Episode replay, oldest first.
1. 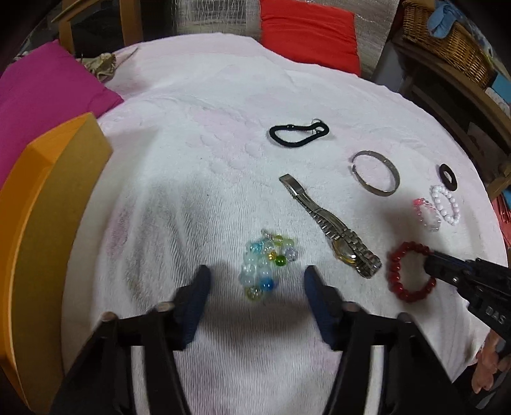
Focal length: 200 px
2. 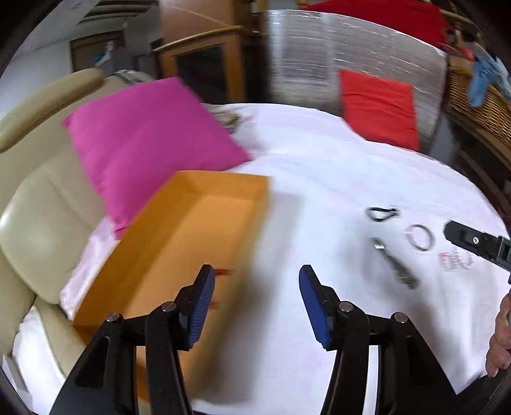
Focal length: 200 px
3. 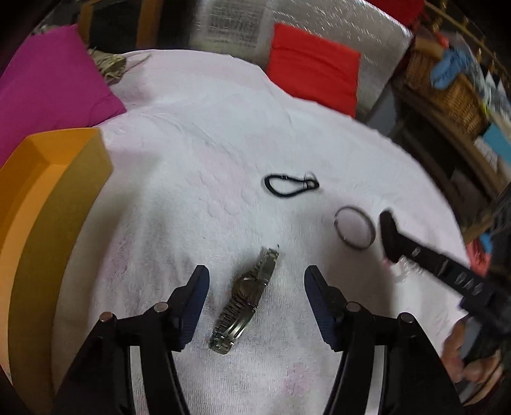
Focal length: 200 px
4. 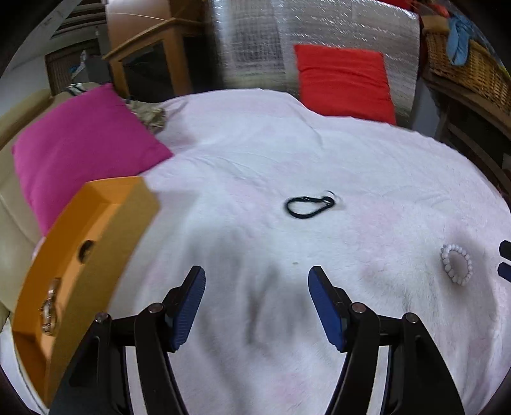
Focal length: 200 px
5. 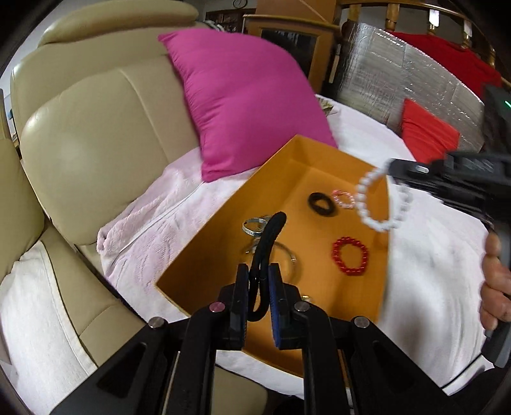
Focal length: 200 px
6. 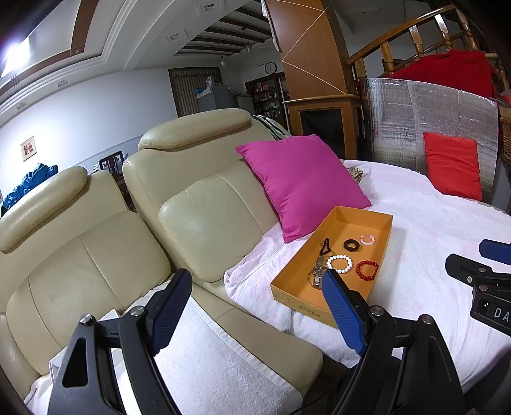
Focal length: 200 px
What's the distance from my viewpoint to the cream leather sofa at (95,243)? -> 451 millimeters
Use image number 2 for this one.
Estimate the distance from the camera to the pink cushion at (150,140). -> 336 millimeters
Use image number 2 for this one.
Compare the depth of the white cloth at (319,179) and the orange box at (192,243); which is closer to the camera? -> The orange box
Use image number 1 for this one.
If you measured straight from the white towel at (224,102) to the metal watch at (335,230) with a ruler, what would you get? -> 223 millimeters
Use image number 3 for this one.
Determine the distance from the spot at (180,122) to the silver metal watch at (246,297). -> 277 millimeters
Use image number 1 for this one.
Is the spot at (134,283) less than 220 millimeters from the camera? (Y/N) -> Y
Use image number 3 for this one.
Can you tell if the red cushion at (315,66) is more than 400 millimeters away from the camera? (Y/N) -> Y
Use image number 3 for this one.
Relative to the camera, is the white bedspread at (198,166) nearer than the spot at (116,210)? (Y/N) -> N
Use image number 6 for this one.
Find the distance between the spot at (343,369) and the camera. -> 315 millimeters
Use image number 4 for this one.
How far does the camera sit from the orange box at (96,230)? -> 265 millimeters
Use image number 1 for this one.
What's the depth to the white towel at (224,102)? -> 240 millimeters
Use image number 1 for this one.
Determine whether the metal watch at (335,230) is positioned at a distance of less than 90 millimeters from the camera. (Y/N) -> N
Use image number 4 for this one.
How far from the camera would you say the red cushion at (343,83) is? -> 557 millimeters
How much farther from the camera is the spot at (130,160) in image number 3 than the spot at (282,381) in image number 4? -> 87 millimeters
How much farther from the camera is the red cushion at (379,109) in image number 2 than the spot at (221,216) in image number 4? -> 392 millimeters
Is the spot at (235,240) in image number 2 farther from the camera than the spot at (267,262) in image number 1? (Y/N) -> Y
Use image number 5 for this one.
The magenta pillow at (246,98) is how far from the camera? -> 290 millimeters
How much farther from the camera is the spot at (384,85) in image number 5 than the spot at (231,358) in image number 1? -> 596 millimeters
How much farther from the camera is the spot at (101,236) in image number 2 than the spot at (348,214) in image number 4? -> 104 millimeters
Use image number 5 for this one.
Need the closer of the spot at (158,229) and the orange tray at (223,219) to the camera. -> The orange tray at (223,219)
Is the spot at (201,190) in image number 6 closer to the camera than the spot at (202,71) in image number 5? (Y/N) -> N
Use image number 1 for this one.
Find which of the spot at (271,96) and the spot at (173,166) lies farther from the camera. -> The spot at (271,96)
